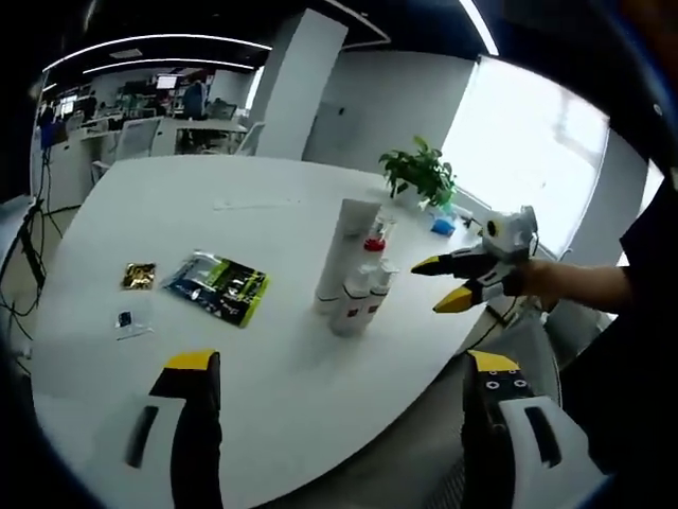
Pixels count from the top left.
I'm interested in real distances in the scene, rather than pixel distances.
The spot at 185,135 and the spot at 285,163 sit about 276.0 centimeters from each other.
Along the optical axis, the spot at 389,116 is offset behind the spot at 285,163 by 149.1 centimeters.
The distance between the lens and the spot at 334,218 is 66.3 centimeters.
